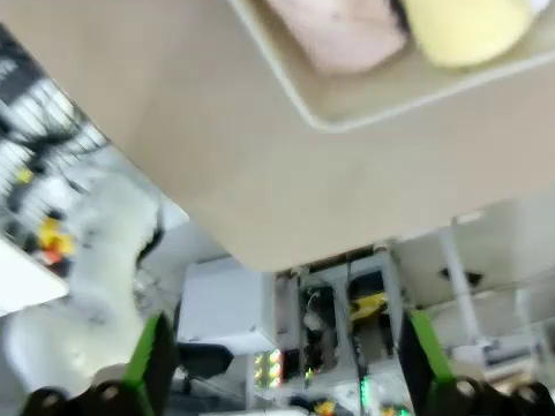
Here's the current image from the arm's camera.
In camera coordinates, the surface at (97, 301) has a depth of 60 cm.
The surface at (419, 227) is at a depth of 67 cm.
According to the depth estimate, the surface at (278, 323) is 222 cm from the camera.
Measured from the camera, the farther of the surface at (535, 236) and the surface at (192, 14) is the surface at (535, 236).
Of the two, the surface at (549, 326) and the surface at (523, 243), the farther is the surface at (549, 326).
